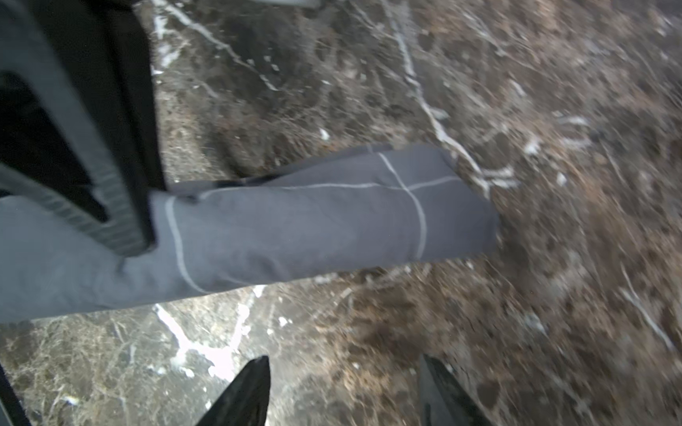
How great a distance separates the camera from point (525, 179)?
0.199 m

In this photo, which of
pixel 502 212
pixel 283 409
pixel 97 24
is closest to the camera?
pixel 97 24

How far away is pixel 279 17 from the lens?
0.699 feet

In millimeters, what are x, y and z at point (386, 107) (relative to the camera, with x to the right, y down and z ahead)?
(35, -75, 204)

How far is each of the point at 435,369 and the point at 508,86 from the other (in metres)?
0.215

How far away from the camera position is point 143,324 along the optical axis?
179 mm

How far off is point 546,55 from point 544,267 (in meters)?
0.158

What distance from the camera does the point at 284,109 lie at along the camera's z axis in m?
0.201

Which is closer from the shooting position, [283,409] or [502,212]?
[283,409]

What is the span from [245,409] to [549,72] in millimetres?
285

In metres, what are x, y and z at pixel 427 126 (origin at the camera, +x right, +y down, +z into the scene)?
(0.066, -0.061, 0.203)

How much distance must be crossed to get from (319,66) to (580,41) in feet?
0.705

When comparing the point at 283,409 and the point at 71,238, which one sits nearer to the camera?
the point at 71,238

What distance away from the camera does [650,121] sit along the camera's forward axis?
21.0 cm

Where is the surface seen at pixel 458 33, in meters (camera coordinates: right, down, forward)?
(0.095, -0.135, 0.216)

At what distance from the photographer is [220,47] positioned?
208 millimetres

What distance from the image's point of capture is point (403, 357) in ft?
0.581

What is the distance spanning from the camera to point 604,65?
0.710 ft

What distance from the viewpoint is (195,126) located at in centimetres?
19.8

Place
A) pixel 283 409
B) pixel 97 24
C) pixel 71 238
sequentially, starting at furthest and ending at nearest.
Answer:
pixel 283 409 > pixel 71 238 > pixel 97 24

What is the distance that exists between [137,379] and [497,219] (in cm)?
26.8

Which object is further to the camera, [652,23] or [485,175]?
[652,23]

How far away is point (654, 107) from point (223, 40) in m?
0.345
